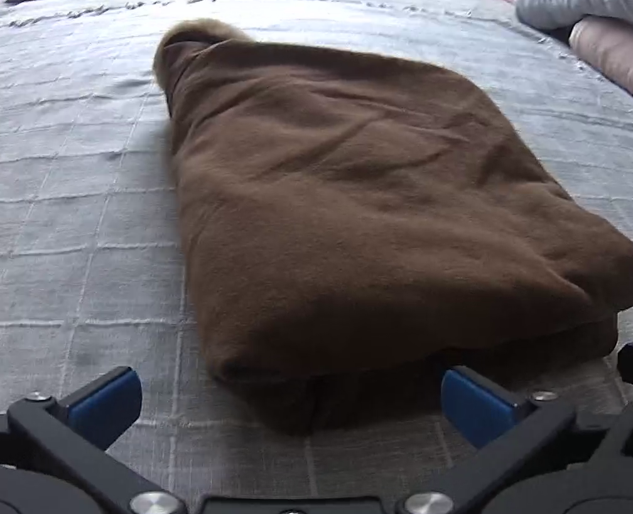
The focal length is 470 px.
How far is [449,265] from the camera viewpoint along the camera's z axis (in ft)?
0.68

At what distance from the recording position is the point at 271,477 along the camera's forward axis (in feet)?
0.68

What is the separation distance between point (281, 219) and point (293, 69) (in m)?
0.19

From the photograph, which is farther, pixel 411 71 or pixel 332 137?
pixel 411 71

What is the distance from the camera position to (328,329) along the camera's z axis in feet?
0.61

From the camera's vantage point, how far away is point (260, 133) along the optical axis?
0.945 feet

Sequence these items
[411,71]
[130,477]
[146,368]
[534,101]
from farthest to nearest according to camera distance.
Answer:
[534,101] → [411,71] → [146,368] → [130,477]

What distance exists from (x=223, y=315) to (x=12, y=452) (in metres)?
0.12

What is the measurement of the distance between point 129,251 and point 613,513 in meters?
0.32

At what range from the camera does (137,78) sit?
57.1 cm

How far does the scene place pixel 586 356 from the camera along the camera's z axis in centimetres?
26.0

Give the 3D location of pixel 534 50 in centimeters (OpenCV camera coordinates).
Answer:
(51.0, -47.7, 92.8)

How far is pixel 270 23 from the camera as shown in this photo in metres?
0.81

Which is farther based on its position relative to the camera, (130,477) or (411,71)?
(411,71)

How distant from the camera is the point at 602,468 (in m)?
0.06

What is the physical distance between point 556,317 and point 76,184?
1.261 feet

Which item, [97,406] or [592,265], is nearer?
[97,406]

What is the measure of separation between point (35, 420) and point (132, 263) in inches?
9.51

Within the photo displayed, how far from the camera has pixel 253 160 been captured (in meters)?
0.27

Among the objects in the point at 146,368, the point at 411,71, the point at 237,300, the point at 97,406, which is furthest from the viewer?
the point at 411,71

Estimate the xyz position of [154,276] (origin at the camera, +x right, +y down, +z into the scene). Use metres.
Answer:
(-0.109, 0.013, 0.303)

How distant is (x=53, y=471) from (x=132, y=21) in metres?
0.95

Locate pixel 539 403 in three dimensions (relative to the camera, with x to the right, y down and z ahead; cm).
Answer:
(5.2, 3.3, 9.6)
